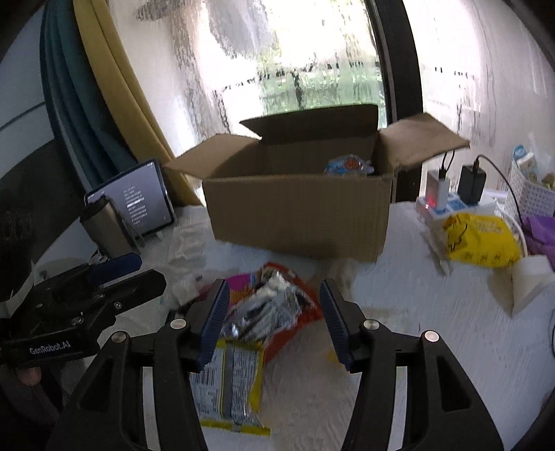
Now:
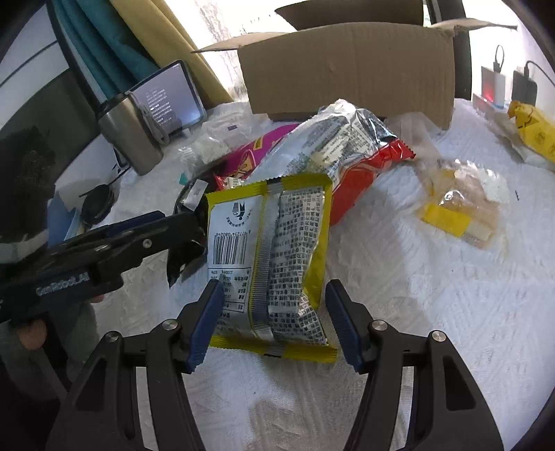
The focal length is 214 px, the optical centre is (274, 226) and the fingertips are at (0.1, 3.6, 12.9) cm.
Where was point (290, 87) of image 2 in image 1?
[245, 225]
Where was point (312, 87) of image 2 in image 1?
[263, 228]
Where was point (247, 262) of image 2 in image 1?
[214, 385]
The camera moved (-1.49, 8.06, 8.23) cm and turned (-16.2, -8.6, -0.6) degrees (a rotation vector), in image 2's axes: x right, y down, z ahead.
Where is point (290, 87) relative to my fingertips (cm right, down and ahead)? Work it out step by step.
Same point in image 1: (245, 225)
Lens distortion: too large to triangulate
Estimated depth: about 22.2 cm
Right of the camera: about 1.9 cm
Down from the camera: about -17.1 cm
Offset = (right, down, depth) - fingertips = (1.9, -17.1, 22.2) - (0.1, 3.6, 12.9) = (1.8, -20.7, 9.3) cm
Between the fingers? no
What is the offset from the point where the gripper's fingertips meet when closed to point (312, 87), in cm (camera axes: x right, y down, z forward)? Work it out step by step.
Same point in image 1: (263, 228)
Lens distortion: too large to triangulate
Estimated depth: about 20.9 cm
Right of the camera: about 4.5 cm
Down from the camera: about -16.3 cm
Offset = (right, down, depth) - fingertips = (4.5, -16.3, 20.9) - (0.1, 3.6, 12.9) = (4.4, -19.9, 8.0) cm
Between the fingers? no
